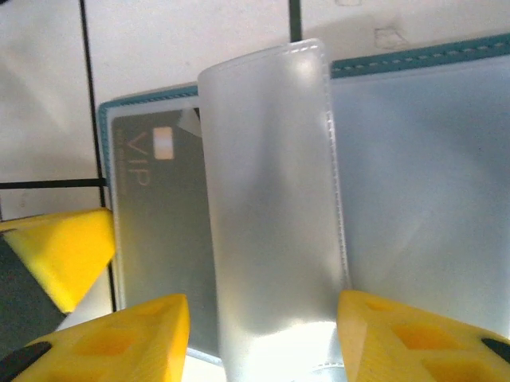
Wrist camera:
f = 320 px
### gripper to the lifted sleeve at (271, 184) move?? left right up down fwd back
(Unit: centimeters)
right by 0; up by 4; forward by 1

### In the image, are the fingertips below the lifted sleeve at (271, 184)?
yes

